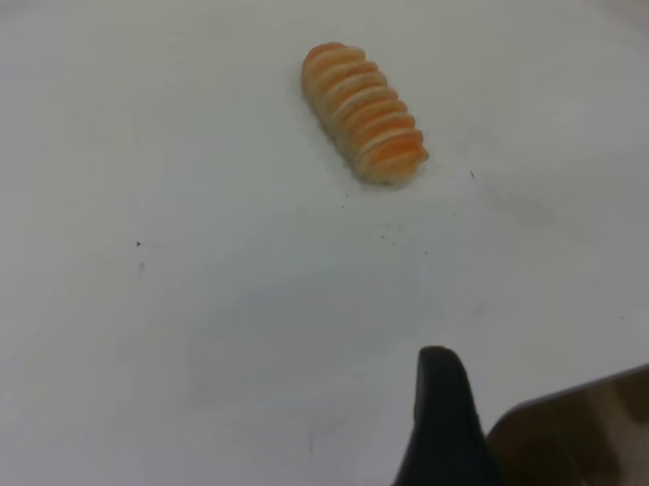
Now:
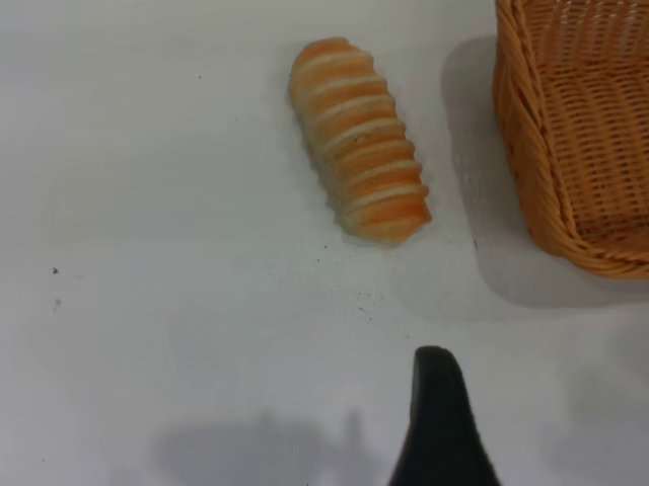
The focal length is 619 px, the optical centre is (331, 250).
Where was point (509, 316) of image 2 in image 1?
[511, 225]
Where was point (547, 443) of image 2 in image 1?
[563, 320]
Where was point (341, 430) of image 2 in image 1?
[379, 330]
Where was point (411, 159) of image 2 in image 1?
[403, 112]
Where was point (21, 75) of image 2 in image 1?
[100, 114]
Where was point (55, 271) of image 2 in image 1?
[138, 244]
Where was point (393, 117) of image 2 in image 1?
[385, 86]
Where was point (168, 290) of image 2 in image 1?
[225, 244]
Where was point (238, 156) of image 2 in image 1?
[269, 142]
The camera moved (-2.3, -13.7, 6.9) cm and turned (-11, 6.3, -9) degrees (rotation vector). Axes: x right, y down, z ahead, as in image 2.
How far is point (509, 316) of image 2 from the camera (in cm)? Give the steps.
Same point in image 1: (511, 225)
Lens distortion: small
With the camera's turn undone = (511, 225) rotated by (11, -6.3, 9) degrees = (453, 130)
Disparity in y = 130 - 316 = -186 px
Pixels from centre = 130 - 250 = -120 px
Depth = (focal length * move down - pixels from centre * move ahead) / disparity = (619 * (-13.7) - (-120) * 6.9) / (-186) = (-8480.3 - (-828)) / (-186) = -7652.3 / (-186) = 41.1 cm
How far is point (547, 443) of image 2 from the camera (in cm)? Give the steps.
Same point in image 1: (563, 320)
Lens distortion: small
With the camera's turn undone = (563, 320) rotated by (11, -6.3, 9) degrees = (483, 230)
Disparity in y = 230 - 443 = -213 px
Pixels from centre = 230 - 250 = -20 px
Depth = (focal length * move down - pixels from centre * move ahead) / disparity = (619 * (-13.7) - (-20) * 6.9) / (-213) = (-8480.3 - (-138)) / (-213) = -8342.3 / (-213) = 39.2 cm
